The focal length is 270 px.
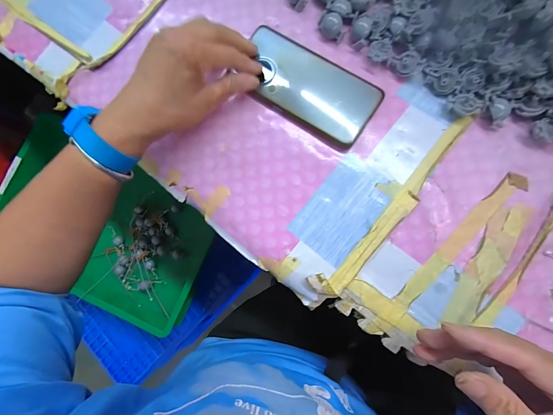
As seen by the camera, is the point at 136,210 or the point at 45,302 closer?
the point at 45,302

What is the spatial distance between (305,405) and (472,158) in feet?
0.97

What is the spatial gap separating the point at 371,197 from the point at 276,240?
0.11m

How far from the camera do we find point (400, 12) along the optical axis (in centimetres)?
28.3

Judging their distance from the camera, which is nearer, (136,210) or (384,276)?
(384,276)

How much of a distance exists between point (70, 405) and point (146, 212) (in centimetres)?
56.1

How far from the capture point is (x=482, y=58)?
0.902ft

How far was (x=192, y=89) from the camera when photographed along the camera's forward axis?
0.24 m

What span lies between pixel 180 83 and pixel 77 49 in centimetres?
21.7

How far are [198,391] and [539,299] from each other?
1.109 feet

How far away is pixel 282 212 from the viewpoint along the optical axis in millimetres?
297

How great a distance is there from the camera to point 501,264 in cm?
26.4

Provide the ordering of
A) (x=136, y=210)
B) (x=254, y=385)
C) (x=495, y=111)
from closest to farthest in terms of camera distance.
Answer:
1. (x=254, y=385)
2. (x=495, y=111)
3. (x=136, y=210)

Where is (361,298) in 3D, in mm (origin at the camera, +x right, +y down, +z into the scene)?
(87, 93, 276)

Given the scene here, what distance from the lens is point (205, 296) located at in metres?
0.72

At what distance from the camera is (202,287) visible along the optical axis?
0.72 m

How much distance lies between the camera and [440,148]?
0.934 feet

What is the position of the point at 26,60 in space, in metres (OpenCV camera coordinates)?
(-0.329, -0.193, 0.354)

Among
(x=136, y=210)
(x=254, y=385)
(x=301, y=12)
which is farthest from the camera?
(x=136, y=210)

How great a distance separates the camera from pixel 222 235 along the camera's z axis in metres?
0.31

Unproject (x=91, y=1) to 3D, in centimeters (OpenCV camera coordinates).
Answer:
(-23.9, -26.5, 34.8)

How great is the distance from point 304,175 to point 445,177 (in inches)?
5.82

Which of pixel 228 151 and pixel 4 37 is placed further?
pixel 4 37
